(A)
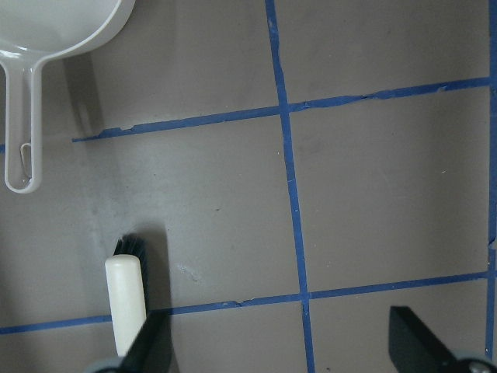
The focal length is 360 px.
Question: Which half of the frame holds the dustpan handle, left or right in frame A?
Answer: Left

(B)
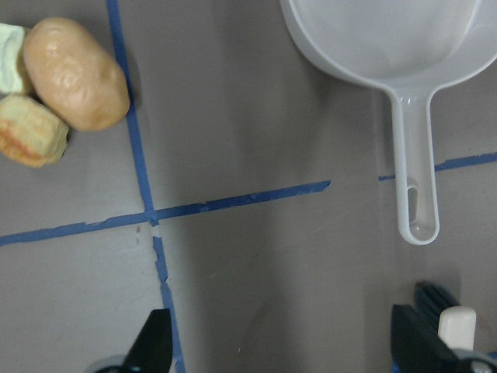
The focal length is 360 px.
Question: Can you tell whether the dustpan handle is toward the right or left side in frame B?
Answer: Right

